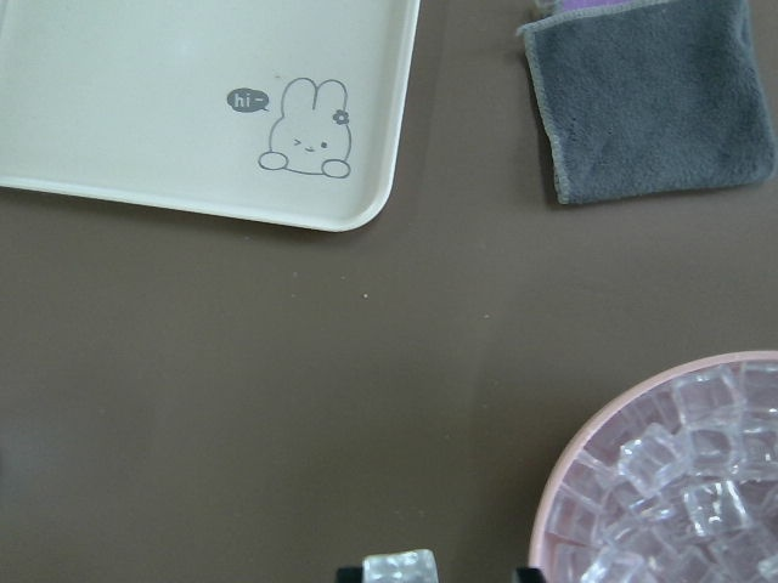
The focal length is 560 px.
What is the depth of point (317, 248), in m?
0.355
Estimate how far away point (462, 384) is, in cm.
33.8
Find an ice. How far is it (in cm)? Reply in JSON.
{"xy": [652, 460], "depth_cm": 26.0}
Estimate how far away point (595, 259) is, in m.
0.336
